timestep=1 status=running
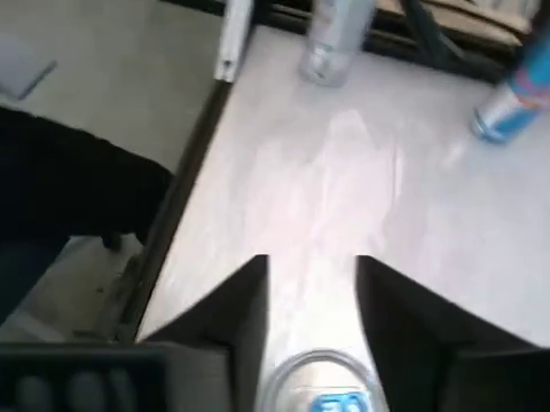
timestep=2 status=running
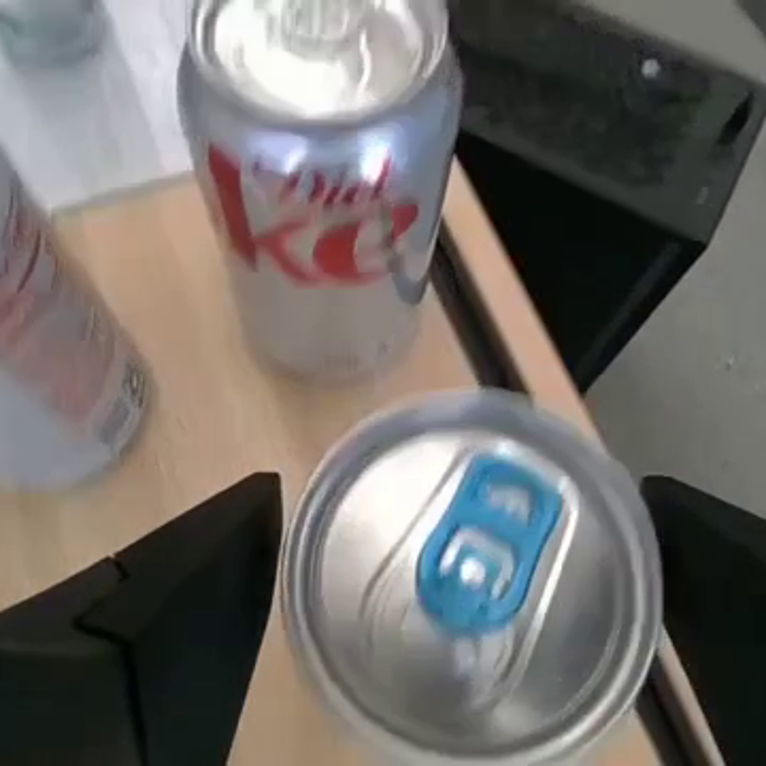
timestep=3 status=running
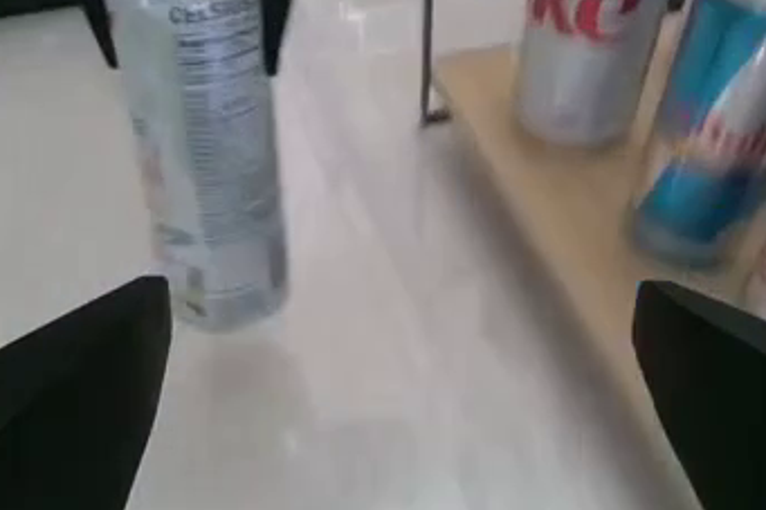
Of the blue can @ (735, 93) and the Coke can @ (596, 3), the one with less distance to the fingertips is the blue can.
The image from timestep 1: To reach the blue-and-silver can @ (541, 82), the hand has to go right.
